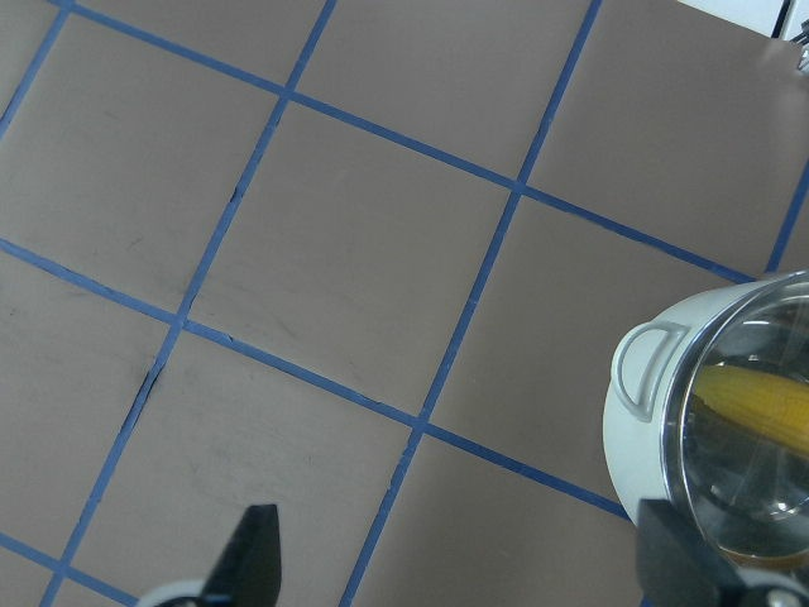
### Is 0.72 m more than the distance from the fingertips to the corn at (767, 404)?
yes

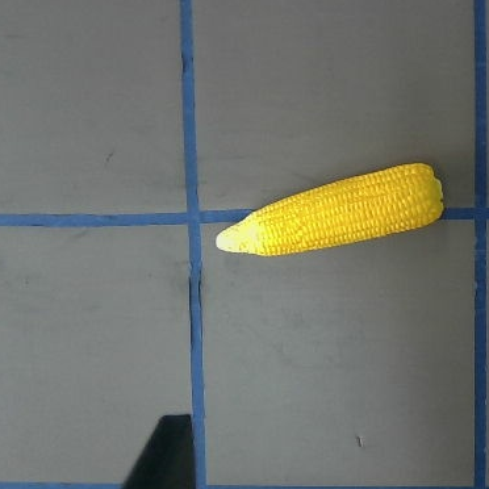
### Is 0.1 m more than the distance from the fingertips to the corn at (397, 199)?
no

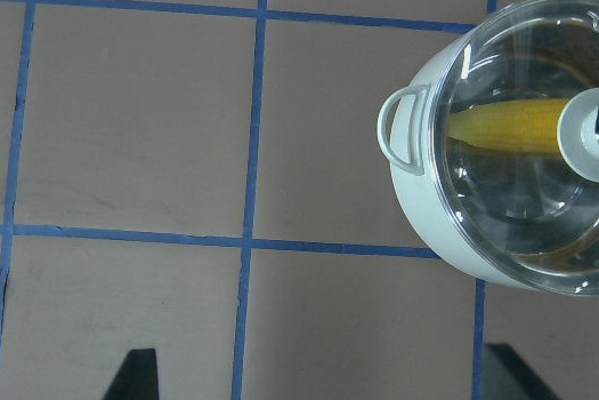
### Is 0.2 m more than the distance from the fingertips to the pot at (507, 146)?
no

